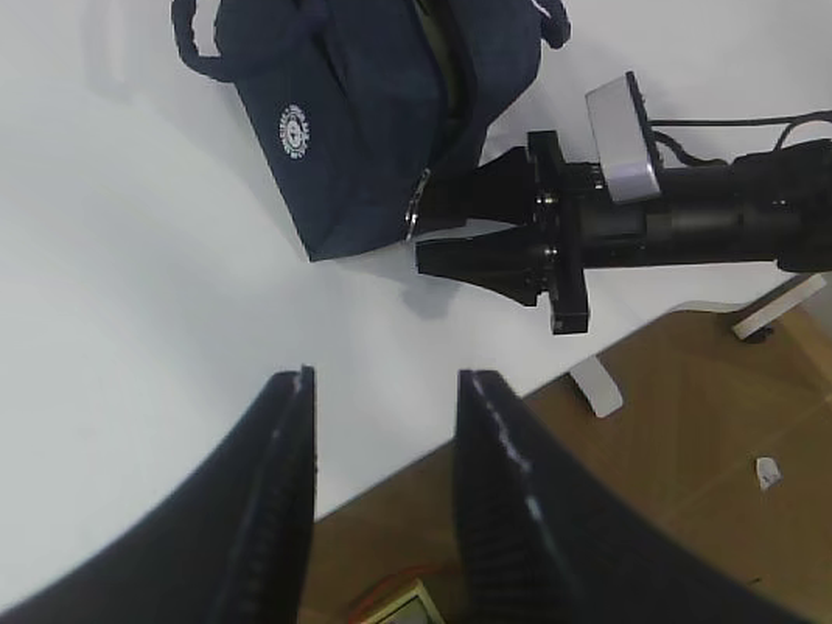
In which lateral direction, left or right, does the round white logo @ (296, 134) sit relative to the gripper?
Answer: left
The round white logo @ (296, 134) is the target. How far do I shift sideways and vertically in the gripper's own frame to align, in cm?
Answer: left: 5.5; down: 4.6
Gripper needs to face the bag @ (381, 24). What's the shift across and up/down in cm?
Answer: left: 0.0; up: 3.3
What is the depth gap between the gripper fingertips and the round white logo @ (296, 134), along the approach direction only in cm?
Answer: 37.8
